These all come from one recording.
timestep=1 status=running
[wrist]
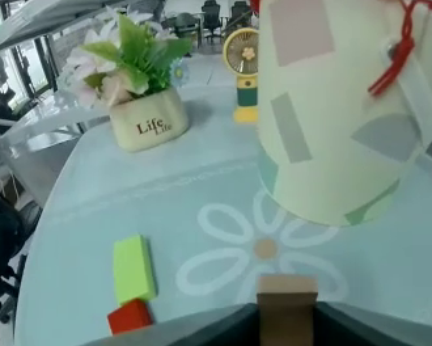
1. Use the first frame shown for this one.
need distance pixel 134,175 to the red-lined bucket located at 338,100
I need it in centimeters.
Somewhere around 26.5 cm.
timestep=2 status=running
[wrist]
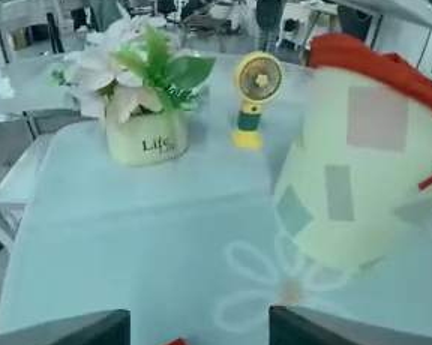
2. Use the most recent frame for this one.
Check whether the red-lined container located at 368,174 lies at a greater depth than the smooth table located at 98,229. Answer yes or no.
no
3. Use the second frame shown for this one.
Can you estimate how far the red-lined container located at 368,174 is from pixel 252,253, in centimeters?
Roughly 13.7 cm.
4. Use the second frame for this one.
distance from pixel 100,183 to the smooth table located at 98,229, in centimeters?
Estimated: 7.8 cm.
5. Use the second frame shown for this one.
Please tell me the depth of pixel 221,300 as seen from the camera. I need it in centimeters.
That's 18.6 cm.
